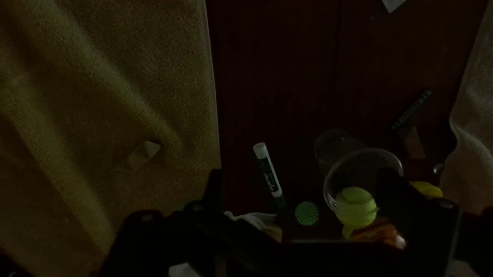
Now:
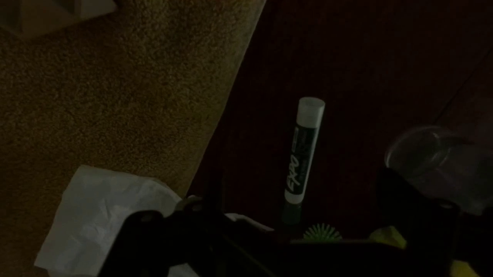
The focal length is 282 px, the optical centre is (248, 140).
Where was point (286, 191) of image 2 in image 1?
[270, 191]
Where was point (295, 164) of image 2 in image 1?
[266, 176]
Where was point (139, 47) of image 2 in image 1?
[174, 156]
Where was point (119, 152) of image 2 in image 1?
[182, 203]
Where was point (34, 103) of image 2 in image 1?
[141, 195]
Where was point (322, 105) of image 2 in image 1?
[264, 145]
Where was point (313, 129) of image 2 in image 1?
[266, 157]
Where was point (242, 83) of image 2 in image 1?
[223, 150]
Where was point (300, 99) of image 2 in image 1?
[253, 146]
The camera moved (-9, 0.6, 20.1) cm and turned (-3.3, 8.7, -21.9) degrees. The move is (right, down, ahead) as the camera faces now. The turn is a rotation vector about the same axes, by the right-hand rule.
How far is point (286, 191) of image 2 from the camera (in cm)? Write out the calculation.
Same point in image 1: (270, 191)
Lens distortion: small
Corrected for the turn = (270, 191) rotated by (3.3, -8.7, 21.9) degrees = (211, 171)
Disparity in x = 211 − 286 = -75 px
Pixels from centre = 211 − 248 = -37 px
Depth = (focal length × move right − pixels from centre × move ahead) / disparity = (282 × (-9) − (-37) × 20.1) / (-75) = (-2538 − (-743.7)) / (-75) = -1794.3 / (-75) = 23.9 cm
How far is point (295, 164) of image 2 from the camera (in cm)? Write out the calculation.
Same point in image 1: (266, 176)
Lens distortion: small
Corrected for the turn = (266, 176) rotated by (3.3, -8.7, 21.9) degrees = (212, 156)
Disparity in x = 212 − 295 = -83 px
Pixels from centre = 212 − 248 = -36 px
Depth = (focal length × move right − pixels from centre × move ahead) / disparity = (282 × (-9) − (-36) × 20.1) / (-83) = (-2538 − (-723.6)) / (-83) = -1814.4 / (-83) = 21.9 cm
